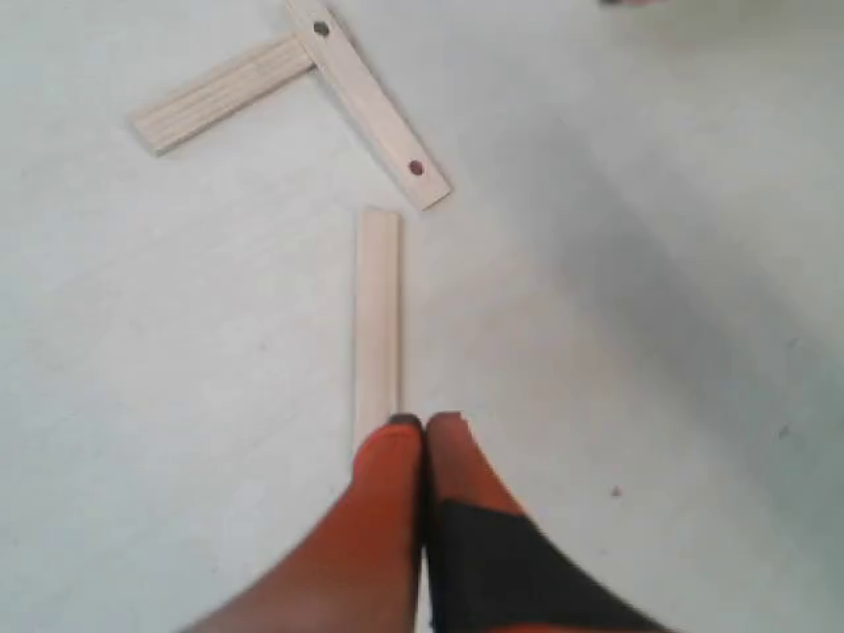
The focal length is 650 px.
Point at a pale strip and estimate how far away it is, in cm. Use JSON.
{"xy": [239, 82], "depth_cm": 26.9}
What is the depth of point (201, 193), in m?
0.250
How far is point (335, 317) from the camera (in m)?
0.254
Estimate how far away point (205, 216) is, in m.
0.248
